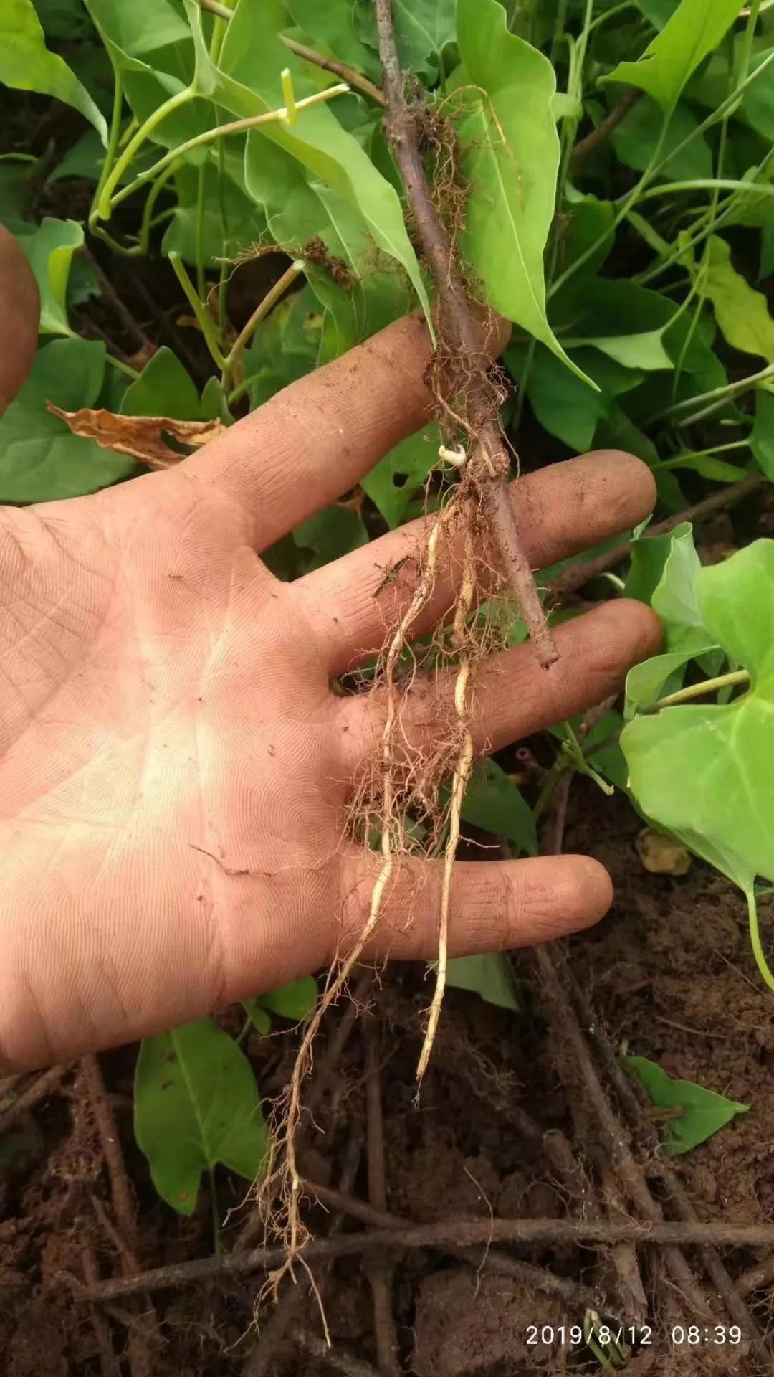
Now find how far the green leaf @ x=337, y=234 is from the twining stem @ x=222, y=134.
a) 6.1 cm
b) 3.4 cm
b
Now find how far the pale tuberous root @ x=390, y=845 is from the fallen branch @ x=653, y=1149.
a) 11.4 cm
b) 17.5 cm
a
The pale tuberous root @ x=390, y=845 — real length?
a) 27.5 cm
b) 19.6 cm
b
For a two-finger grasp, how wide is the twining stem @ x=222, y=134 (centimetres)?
0.3 cm
